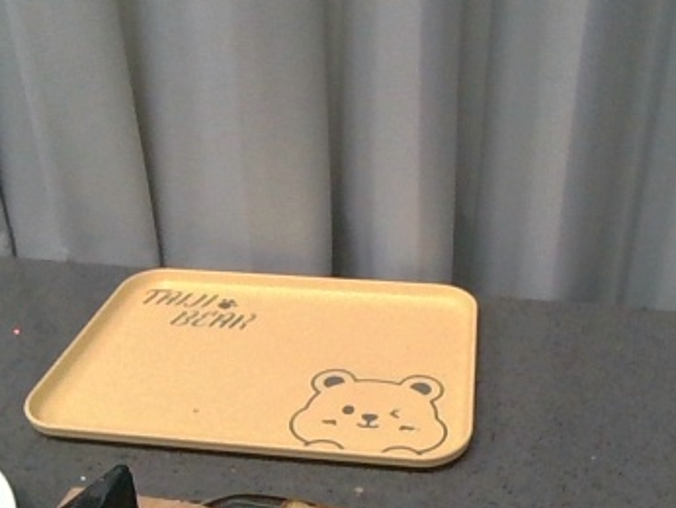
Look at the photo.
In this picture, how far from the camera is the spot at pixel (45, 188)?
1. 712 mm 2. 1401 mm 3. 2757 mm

1.

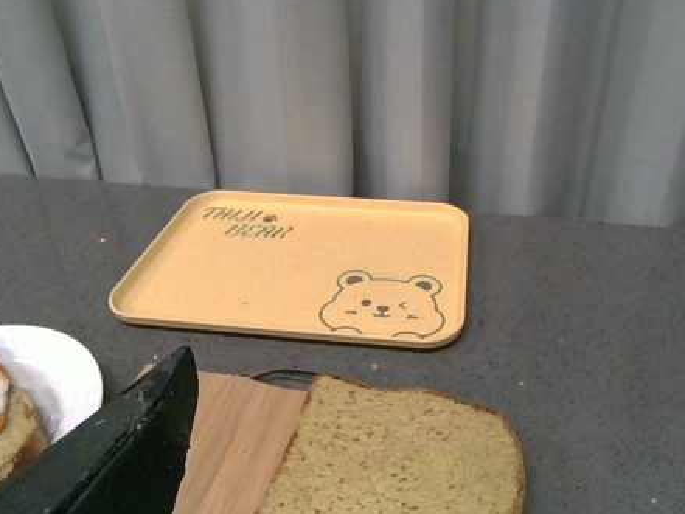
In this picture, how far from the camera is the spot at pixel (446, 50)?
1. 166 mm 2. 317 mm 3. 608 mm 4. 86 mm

3.

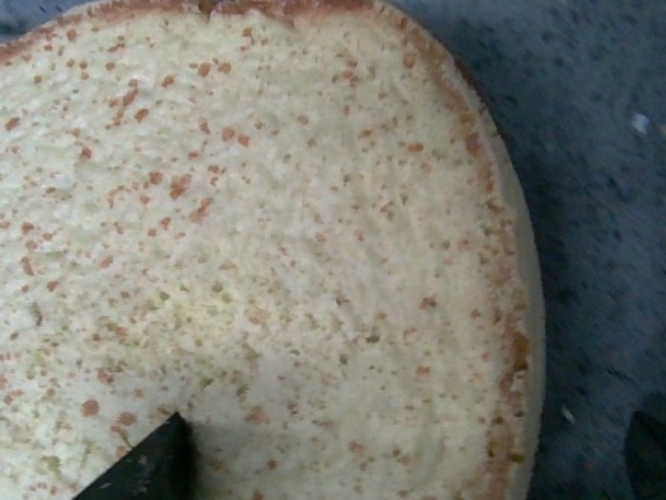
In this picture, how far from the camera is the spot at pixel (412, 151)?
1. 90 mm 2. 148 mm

1.

